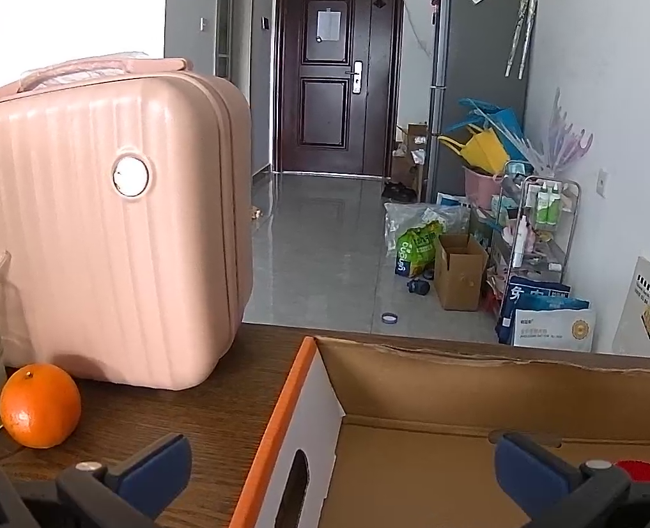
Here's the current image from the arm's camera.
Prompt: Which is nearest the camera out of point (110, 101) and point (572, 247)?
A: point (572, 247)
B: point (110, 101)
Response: B: point (110, 101)

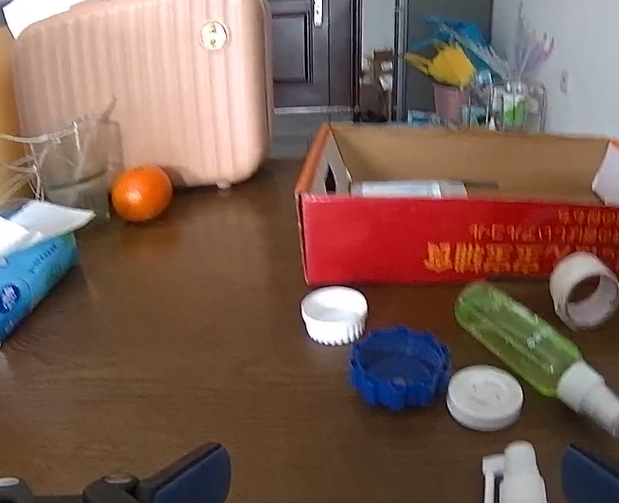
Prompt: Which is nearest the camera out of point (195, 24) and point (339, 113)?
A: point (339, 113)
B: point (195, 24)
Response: B: point (195, 24)

